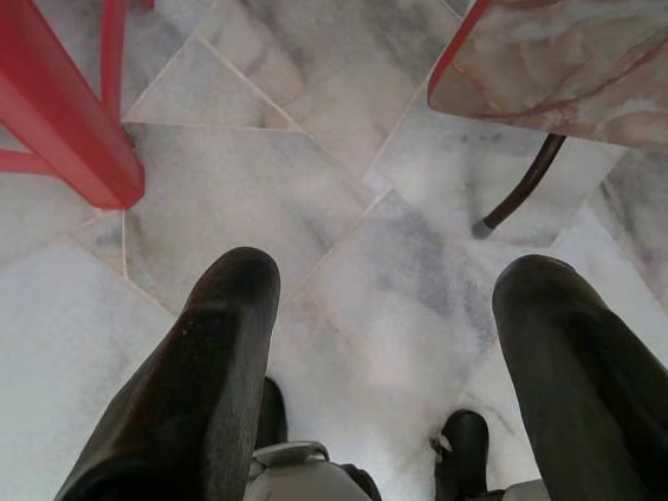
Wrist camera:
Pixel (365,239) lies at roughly 699 mm from the camera.
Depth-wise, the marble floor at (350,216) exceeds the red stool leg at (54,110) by 257 mm.
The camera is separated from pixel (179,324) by 73 mm.
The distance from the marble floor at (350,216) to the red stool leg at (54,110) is 383 mm.
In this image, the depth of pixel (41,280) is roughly 620 mm.
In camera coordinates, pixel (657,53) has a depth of 370 mm.
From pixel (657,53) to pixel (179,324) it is 438 mm.
